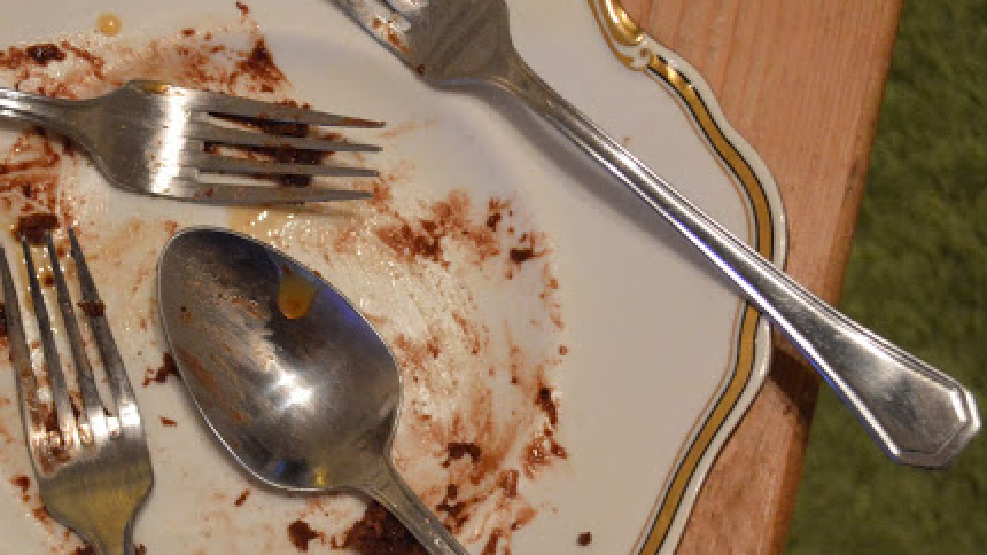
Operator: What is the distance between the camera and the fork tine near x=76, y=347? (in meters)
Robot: 0.298 m.
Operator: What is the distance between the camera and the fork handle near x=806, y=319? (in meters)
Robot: 0.283 m.
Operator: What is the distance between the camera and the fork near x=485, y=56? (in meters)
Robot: 0.304 m.
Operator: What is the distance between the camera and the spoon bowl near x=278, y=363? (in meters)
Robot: 0.305 m.
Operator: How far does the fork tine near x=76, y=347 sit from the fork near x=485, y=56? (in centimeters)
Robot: 10.4 cm.
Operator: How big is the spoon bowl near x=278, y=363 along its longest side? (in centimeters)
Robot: 6.5 cm.
